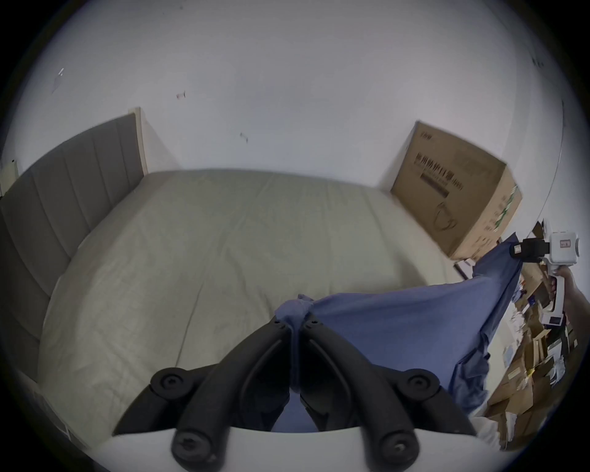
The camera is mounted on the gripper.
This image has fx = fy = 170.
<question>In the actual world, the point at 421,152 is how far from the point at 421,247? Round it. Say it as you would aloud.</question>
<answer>Fifty-six centimetres</answer>
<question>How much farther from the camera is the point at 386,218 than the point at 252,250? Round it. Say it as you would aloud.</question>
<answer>Twenty-six centimetres</answer>
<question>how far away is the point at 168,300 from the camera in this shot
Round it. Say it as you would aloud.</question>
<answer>Twenty-nine centimetres</answer>
